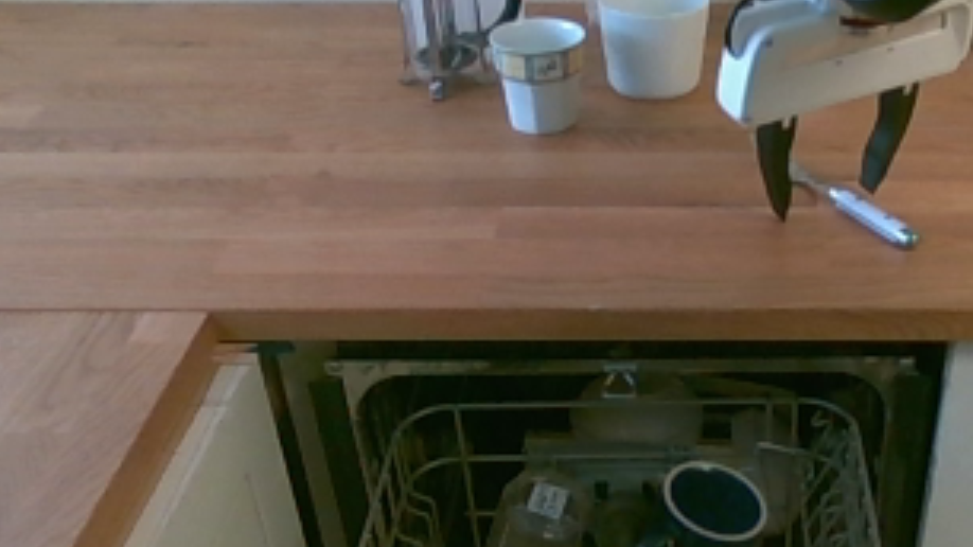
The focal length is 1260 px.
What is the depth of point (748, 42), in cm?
82.8
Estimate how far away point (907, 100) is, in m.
0.940
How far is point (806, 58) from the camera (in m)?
0.859
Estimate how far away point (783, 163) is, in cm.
92.2
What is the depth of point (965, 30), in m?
0.906
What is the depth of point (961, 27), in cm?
90.4
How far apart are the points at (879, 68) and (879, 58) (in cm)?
0.8
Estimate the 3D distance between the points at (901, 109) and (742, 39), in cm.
16.8
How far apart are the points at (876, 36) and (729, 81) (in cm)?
11.1
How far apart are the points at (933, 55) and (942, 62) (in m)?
0.013
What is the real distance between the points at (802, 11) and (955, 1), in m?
0.119
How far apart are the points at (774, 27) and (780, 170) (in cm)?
12.4
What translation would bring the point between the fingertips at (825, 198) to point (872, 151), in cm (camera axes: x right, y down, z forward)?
3.6, -3.5, -0.8
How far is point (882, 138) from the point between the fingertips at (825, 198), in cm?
6.3
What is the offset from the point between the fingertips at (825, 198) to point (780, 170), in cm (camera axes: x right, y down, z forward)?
-4.0, -0.9, -6.0
